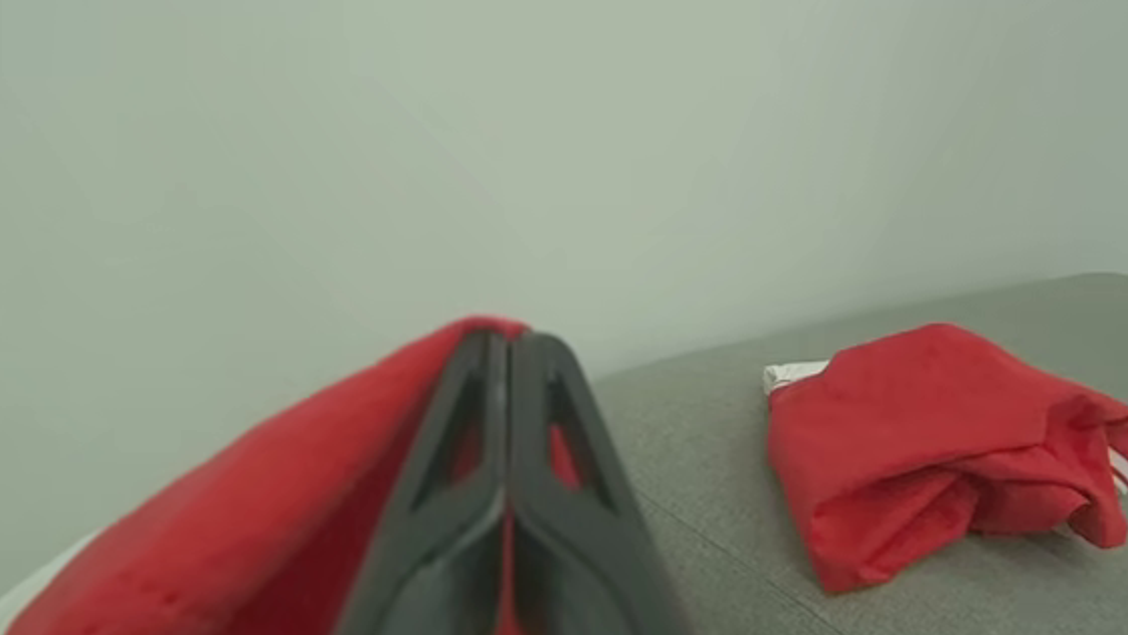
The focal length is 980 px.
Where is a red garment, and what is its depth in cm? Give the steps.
Position in the image: (935, 443)
Opposite edges: (938, 323), (971, 530)
Size in pixels = √((971 - 938)² + (530 - 323)²) = 210 px
True size ≈ 12.2 cm
Distance from the camera = focal length × true size / size in pixels = 980 × 12.2 / 210 = 56.9 cm
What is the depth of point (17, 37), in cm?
45.0
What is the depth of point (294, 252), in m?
0.590
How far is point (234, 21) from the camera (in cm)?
51.1
